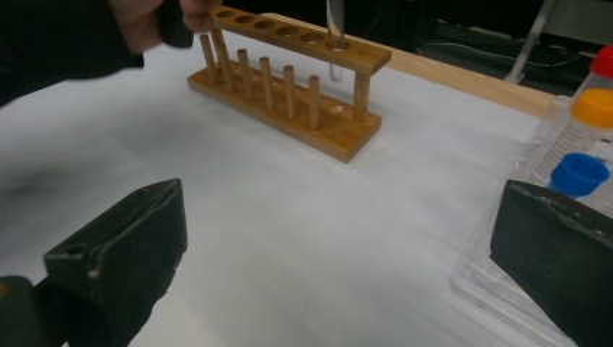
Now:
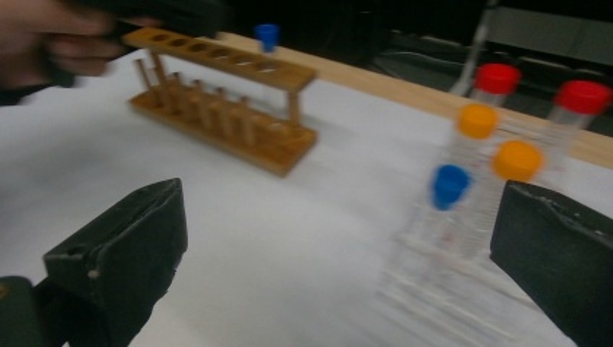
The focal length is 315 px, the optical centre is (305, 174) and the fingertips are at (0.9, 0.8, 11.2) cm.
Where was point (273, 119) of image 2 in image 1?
[336, 102]
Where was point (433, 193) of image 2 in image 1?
[551, 184]
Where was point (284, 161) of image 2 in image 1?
[348, 145]
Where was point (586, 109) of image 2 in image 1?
out of view
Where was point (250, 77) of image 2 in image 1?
[319, 56]
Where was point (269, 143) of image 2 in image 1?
[332, 127]
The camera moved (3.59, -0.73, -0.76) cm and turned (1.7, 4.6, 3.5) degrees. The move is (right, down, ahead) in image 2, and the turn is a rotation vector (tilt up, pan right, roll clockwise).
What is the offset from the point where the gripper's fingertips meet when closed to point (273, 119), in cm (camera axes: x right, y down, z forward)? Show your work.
Match in image 1: (336, 102)
Lens distortion: small
Corrected for the turn = (336, 102) rotated by (-1.7, -4.6, -3.5) degrees = (306, 111)
Disparity in x = 306 − 273 = 33 px
Pixels from centre = 306 − 305 = 1 px
Depth = (focal length × move right − pixels from centre × move ahead) / disparity = (315 × 3.59 − 1 × (-0.76)) / 33 = (1130.85 − (-0.76)) / 33 = 1131.61 / 33 = 34.3 cm
Right of the camera = (x − centre x) × depth / focal length = (273 − 305) × 34.3 / 315 = -3.5 cm
Down from the camera = (y − centre y) × depth / focal length = (119 − 174) × 34.3 / 315 = -6.0 cm
From the fingertips = (right, down, depth) − fingertips = (-3.5, -6.0, 34.3) − (0.9, 0.8, 11.2) = (-4.4, -6.8, 23.1) cm
Is that point where the fingertips would close? no
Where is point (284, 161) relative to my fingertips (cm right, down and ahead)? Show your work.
Match in image 1: (348, 145)
Lens distortion: small
Corrected for the turn = (348, 145) rotated by (-1.7, -4.6, -3.5) degrees = (321, 153)
Disparity in x = 321 − 284 = 37 px
Pixels from centre = 321 − 305 = 16 px
Depth = (focal length × move right − pixels from centre × move ahead) / disparity = (315 × 3.59 − 16 × (-0.76)) / 37 = (1130.85 − (-12.16)) / 37 = 1143.01 / 37 = 30.9 cm
Right of the camera = (x − centre x) × depth / focal length = (284 − 305) × 30.9 / 315 = -2.1 cm
Down from the camera = (y − centre y) × depth / focal length = (161 − 174) × 30.9 / 315 = -1.3 cm
From the fingertips = (right, down, depth) − fingertips = (-2.1, -1.3, 30.9) − (0.9, 0.8, 11.2) = (-3.0, -2.1, 19.7) cm
Is that point where the fingertips would close? no
